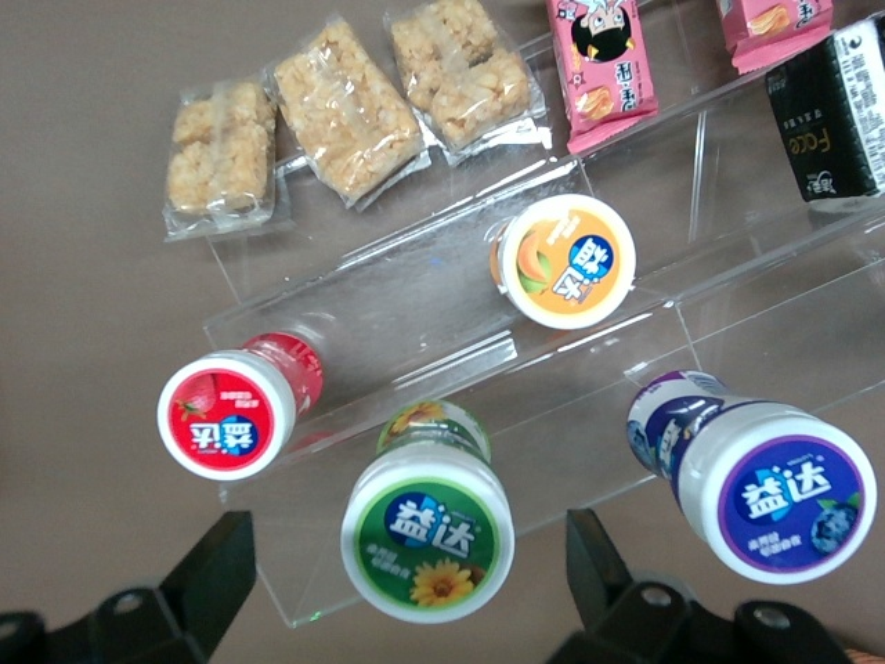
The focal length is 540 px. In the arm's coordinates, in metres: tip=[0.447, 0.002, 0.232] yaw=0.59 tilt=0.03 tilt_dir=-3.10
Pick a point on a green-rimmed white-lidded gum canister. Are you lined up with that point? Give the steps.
Green-rimmed white-lidded gum canister: pixel (426, 531)
Where the gripper would land: (418, 501)
Offset right in the image ≈ 0.002 m
Offset up in the image ≈ -0.010 m
Image right, in the arm's axes = (cos(yaw), sin(yaw)) = (cos(0.59), sin(0.59)) = (0.831, 0.556)
Image up, in the arm's axes = (-sin(yaw), cos(yaw)) = (-0.556, 0.831)
Move = offset right * image right + offset up * image up = 0.002 * (0.831, 0.556) + (-0.010) * (-0.556, 0.831) = (0.007, -0.007) m
Target = tip + move = (0.447, 0.002) + (0.007, -0.007) = (0.454, -0.005) m
Distance to move = sqrt(0.007^2 + (-0.007)^2) = 0.010 m
Lined up (within 0.02 m)? 0.010 < 0.02, so yes
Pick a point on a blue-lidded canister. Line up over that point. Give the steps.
Blue-lidded canister: pixel (768, 484)
Where the gripper would land: (418, 501)
Offset right in the image ≈ 0.108 m
Offset up in the image ≈ 0.003 m
Image right, in the arm's axes = (cos(yaw), sin(yaw)) = (cos(0.59), sin(0.59)) = (0.831, 0.556)
Image up, in the arm's axes = (-sin(yaw), cos(yaw)) = (-0.556, 0.831)
Move = offset right * image right + offset up * image up = 0.108 * (0.831, 0.556) + 0.003 * (-0.556, 0.831) = (0.088, 0.063) m
Target = tip + move = (0.447, 0.002) + (0.088, 0.063) = (0.535, 0.065) m
Distance to move = sqrt(0.088^2 + 0.063^2) = 0.108 m
Lined up to begin with (within 0.02 m)? 0.108 >= 0.02, so no
